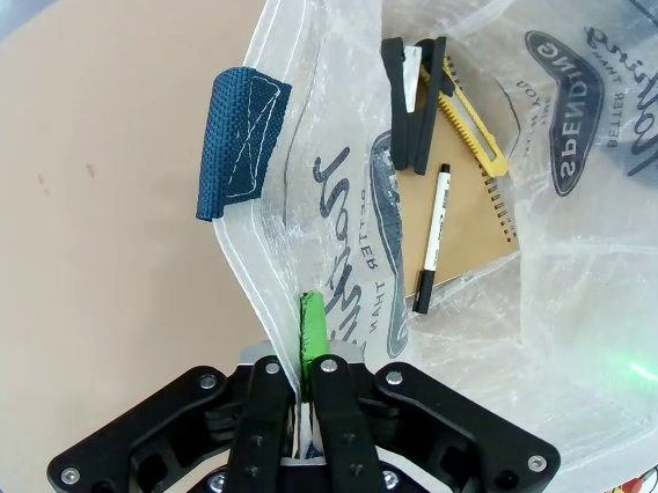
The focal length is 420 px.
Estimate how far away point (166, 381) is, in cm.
37.0
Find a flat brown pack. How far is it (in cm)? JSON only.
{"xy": [469, 216], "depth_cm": 37.2}
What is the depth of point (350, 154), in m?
0.186
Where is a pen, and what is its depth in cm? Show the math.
Location: (431, 241)
Endpoints: (419, 313), (448, 164)
Span in the image = sqrt((448 - 419)^2 + (313 - 164)^2) = 152 px
Actual span: about 13.2 cm
Distance = focal length * actual span / span in the image = 420 * 13.2 / 152 = 36.5 cm
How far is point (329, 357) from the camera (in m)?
0.113
